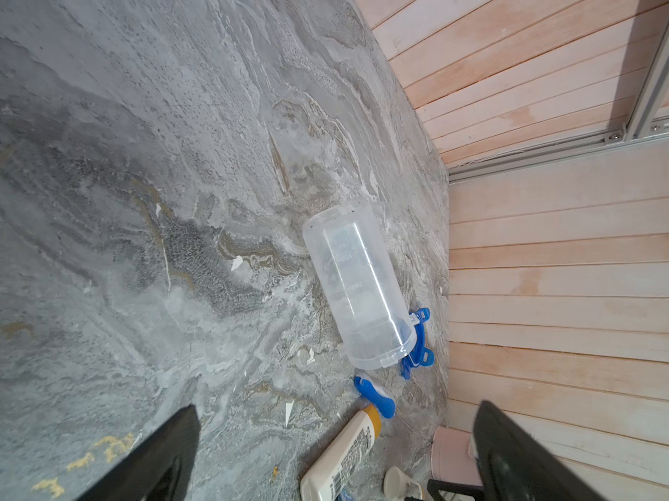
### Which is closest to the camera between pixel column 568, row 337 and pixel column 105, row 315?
pixel column 105, row 315

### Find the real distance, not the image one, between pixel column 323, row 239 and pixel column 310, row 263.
roughly 2.7 centimetres

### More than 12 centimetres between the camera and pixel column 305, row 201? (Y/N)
Y

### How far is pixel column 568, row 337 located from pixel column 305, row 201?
roughly 68.3 centimetres

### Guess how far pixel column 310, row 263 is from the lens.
roughly 27.9 centimetres

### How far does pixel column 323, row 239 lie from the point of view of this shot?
roughly 27.4 centimetres

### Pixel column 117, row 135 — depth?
roughly 15.7 centimetres

